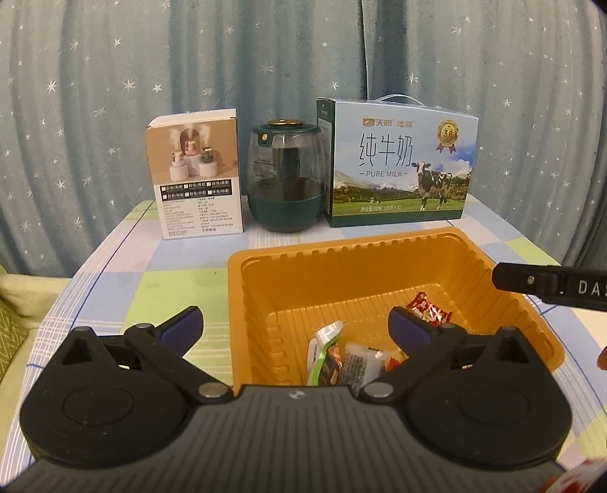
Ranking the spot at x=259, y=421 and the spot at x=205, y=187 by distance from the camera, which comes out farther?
the spot at x=205, y=187
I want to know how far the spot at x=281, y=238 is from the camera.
approximately 435 millimeters
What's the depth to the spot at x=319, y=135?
approximately 400 millimeters
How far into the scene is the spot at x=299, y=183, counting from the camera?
approximately 416 millimeters
